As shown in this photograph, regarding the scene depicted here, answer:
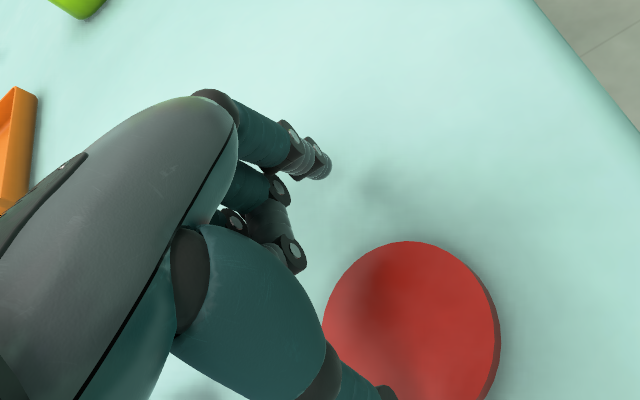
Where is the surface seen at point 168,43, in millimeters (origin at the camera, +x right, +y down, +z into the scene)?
(-127, -131, 412)

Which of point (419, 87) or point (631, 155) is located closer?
point (631, 155)

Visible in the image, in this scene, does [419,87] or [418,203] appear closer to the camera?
[418,203]

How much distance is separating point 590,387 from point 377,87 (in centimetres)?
16.5

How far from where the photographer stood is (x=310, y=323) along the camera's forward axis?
113 mm

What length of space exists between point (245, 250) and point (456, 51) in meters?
0.176

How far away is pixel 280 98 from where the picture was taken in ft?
0.989

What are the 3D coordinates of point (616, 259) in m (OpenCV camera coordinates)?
(0.101, 0.020, 0.168)

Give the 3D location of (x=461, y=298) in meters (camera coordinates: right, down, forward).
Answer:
(0.054, 0.037, 0.186)

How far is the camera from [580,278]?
17.2 centimetres

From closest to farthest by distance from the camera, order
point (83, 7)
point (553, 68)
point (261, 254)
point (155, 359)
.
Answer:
point (155, 359) < point (261, 254) < point (553, 68) < point (83, 7)

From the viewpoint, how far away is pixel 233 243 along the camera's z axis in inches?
4.03

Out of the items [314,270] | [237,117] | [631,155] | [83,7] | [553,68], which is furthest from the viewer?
[83,7]

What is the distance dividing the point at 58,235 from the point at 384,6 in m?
0.238

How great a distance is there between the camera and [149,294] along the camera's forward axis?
0.085 metres

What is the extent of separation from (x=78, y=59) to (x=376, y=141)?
410 mm

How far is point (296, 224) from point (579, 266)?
135mm

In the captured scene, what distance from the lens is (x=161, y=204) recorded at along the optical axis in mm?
97

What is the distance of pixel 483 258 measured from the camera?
0.195 meters

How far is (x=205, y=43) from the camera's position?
0.376 m

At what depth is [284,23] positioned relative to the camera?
1.067 ft

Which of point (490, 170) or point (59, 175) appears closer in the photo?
point (59, 175)

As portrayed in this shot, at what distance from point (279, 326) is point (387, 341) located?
0.343ft
